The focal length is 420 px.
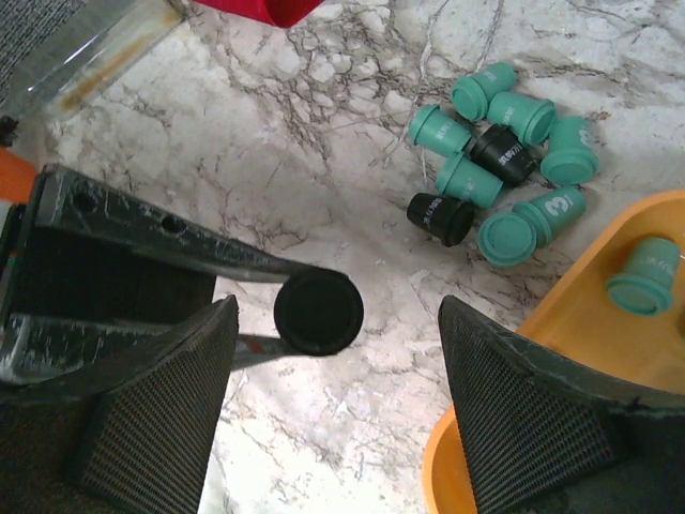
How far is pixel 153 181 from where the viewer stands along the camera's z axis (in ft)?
1.393

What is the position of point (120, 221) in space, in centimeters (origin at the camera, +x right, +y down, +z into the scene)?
(-8.5, -1.5, 15.8)

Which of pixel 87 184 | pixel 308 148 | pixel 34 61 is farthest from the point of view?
pixel 34 61

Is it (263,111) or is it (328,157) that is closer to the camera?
(328,157)

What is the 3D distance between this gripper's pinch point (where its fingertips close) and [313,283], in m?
0.022

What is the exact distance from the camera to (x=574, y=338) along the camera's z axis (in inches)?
11.01

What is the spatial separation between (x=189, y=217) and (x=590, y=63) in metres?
0.368

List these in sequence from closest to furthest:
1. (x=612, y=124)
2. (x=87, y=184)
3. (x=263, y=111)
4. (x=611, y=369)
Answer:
1. (x=87, y=184)
2. (x=611, y=369)
3. (x=612, y=124)
4. (x=263, y=111)

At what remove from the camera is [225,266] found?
17.7 cm

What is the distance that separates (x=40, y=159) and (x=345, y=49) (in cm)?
37.3

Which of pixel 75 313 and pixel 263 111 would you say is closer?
pixel 75 313

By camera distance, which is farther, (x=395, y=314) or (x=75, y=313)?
(x=395, y=314)

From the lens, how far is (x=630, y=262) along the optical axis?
0.856 ft

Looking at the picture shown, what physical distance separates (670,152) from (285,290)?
300mm

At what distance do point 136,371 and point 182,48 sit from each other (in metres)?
0.479

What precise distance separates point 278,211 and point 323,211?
42 millimetres

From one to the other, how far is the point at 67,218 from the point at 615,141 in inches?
13.69

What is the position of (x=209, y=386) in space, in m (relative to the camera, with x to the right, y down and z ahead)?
(-0.038, 0.035, 0.117)

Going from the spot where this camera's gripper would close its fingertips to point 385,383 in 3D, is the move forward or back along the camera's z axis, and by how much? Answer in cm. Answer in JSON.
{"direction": "forward", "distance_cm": 16.4}

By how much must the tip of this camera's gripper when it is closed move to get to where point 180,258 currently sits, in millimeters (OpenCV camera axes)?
(-62, -18, 23)

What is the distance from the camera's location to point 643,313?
0.857 feet

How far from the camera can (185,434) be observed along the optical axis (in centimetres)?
10.0

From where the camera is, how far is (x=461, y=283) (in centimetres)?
31.5

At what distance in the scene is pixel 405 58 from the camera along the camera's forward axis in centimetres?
37.8

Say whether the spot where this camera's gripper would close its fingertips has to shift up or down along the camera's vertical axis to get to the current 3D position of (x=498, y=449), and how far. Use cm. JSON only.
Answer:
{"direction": "down", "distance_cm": 2.5}

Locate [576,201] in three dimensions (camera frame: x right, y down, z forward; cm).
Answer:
(15.7, -3.9, 28.2)

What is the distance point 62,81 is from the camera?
0.490 m
